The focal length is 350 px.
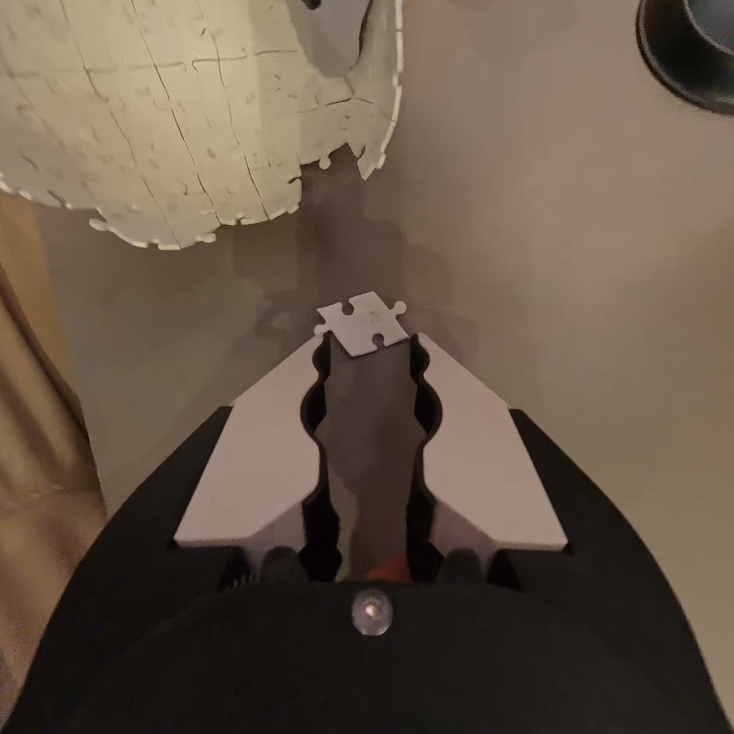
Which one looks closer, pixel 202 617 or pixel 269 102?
pixel 202 617

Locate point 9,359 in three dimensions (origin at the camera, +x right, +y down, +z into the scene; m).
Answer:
(-0.203, -0.003, 0.201)

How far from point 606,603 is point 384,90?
6.29 inches

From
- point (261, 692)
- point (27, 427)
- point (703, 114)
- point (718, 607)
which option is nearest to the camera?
point (261, 692)

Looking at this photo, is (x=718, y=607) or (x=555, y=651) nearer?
(x=555, y=651)

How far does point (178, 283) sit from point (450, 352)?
0.456ft

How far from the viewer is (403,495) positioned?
14.7 centimetres

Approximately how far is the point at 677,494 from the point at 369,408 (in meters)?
0.12

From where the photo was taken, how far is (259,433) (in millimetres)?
85

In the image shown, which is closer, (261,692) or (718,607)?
(261,692)

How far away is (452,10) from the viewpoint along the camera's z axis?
0.564ft

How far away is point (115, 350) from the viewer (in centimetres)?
17.9

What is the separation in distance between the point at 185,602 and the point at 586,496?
75mm

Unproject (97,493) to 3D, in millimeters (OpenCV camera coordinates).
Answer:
(-163, 78, 213)

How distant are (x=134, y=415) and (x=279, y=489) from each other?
13.9 centimetres

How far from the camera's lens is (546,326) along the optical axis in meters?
0.15

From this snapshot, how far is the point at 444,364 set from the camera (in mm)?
112

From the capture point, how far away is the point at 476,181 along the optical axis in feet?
0.52

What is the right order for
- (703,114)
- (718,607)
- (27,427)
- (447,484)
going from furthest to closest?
(27,427) > (703,114) > (718,607) > (447,484)

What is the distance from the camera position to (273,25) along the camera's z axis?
154 mm

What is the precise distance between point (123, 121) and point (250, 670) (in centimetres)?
20.6

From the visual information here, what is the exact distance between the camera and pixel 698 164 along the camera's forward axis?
144 millimetres

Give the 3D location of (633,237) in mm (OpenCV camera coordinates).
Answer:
(111, -54, 145)
